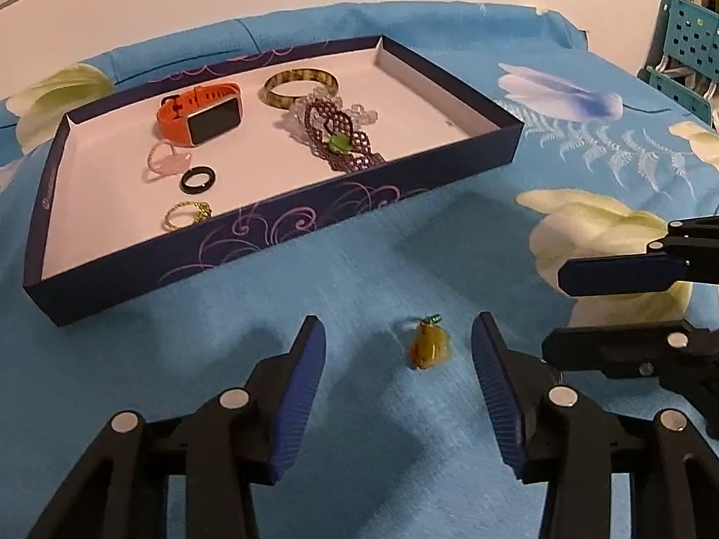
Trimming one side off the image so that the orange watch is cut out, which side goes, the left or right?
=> Left
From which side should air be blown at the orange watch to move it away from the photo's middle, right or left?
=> Right
